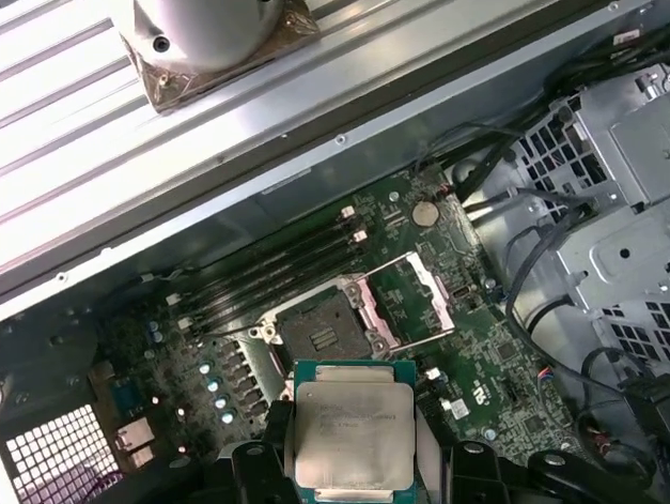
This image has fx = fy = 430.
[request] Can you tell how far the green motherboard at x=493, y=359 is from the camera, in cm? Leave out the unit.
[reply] 32.6
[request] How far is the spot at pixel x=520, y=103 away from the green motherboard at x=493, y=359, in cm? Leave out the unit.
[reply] 19.8
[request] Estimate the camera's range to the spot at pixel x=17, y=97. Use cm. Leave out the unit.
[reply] 37.3
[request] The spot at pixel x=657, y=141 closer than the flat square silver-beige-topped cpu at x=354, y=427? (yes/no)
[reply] no
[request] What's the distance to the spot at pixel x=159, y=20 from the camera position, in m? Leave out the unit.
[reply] 0.310
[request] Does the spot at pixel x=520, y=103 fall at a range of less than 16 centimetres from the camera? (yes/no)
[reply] no
